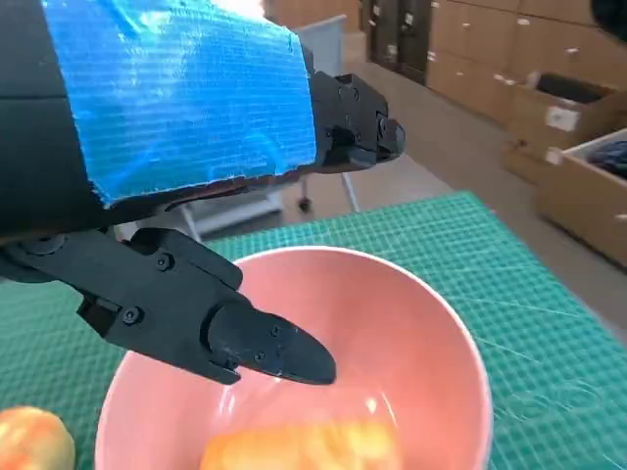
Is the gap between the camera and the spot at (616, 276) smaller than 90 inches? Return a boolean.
true

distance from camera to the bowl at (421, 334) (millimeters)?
I'd say 249 millimeters.

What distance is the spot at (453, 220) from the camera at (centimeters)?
Around 44.3 centimeters.

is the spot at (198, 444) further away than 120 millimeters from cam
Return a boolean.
true

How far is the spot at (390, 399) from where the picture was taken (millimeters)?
Roughly 261 millimeters from the viewpoint.

